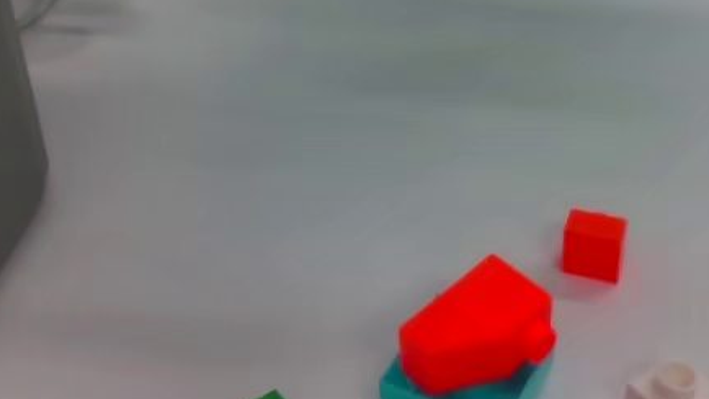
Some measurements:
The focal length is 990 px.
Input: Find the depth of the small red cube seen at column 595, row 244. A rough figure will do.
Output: It's 27 cm away.
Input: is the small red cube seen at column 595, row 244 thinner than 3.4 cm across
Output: yep
